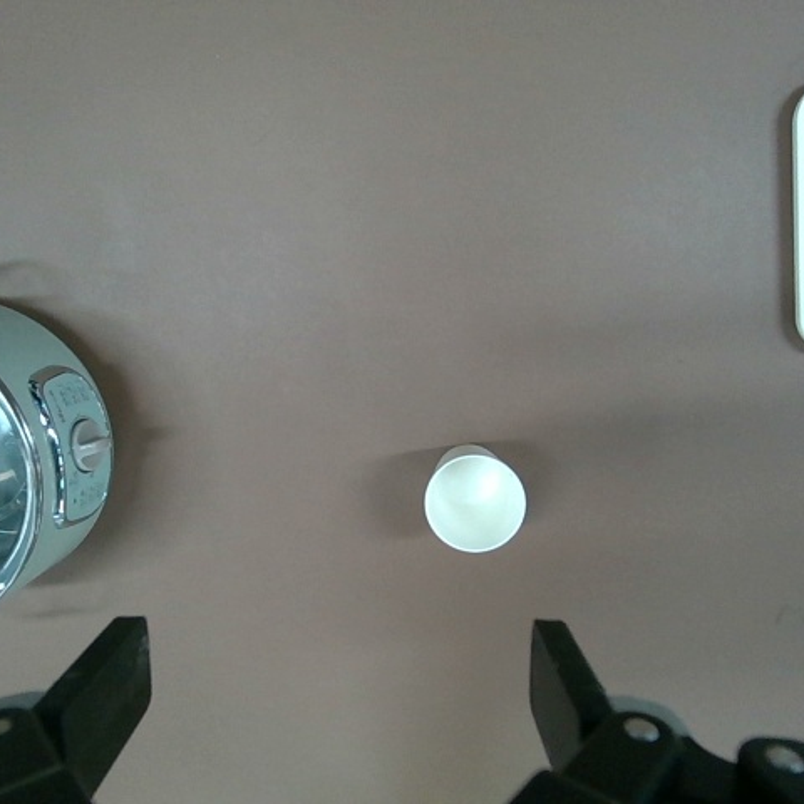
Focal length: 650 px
<question>Give me the width of the cup @ <473, 501>, please. Round it. Reply in plain English.</question>
<answer>I'd put it at 0.08 metres.</answer>
